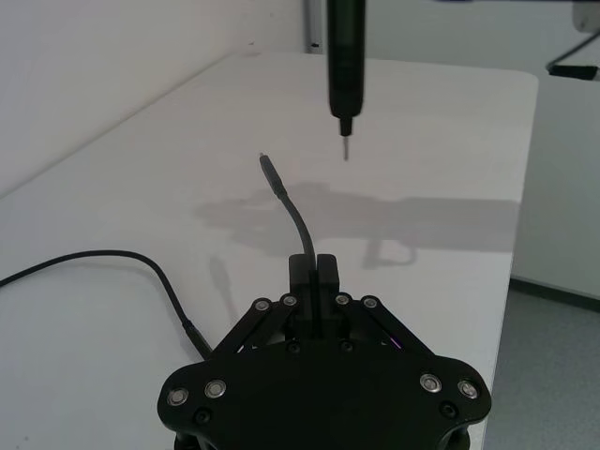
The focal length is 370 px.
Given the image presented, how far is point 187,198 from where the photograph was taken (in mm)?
382

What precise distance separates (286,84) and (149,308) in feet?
1.448

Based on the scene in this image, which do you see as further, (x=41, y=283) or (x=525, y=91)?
(x=525, y=91)

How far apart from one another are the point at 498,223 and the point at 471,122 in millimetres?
196

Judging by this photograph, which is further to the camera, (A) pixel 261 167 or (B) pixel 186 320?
(A) pixel 261 167

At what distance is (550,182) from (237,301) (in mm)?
839

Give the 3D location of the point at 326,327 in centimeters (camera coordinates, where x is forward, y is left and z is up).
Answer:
(14.4, -1.1, -3.9)

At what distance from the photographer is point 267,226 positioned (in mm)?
341

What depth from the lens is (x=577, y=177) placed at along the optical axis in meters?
0.799

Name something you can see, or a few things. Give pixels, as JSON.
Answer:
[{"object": "data cable", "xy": [299, 223]}]

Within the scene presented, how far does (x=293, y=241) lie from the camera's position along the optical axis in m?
0.323

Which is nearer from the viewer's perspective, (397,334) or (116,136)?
(397,334)

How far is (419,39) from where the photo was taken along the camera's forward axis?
2.558 feet

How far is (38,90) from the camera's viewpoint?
1.425 ft

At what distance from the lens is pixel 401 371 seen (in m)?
0.104

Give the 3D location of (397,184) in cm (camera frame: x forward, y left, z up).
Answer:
(37.5, -9.9, 4.3)

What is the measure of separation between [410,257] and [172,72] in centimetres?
52.2

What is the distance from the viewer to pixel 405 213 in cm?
34.0
